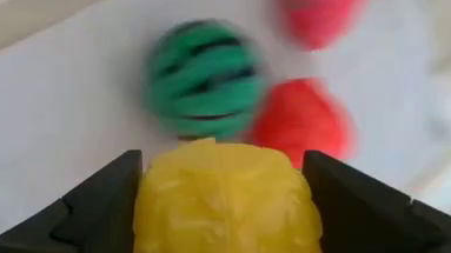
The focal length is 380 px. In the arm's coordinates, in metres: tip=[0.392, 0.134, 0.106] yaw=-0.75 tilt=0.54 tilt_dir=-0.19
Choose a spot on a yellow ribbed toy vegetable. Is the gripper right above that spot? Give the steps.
Yellow ribbed toy vegetable: at (229, 227)
Where the gripper would land: (230, 165)
Error right in the image: about -0.017 m
Error up in the image: about -0.005 m
Image right, in the arm's axes = (cos(yaw), sin(yaw)) = (cos(-0.75), sin(-0.75)) = (0.732, -0.682)
Image up, in the arm's axes = (-sin(yaw), cos(yaw)) = (0.682, 0.732)
Move = error right * image right + error up * image up = -0.017 * (0.732, -0.682) + (-0.005) * (0.682, 0.732) = (-0.016, 0.008) m
Target = tip + move = (0.392, 0.134) + (-0.016, 0.008) = (0.376, 0.142) m
Length of the move = sqrt((-0.016)^2 + 0.008^2) = 0.018 m
Lined up (within 0.02 m)? 0.018 < 0.02, so yes
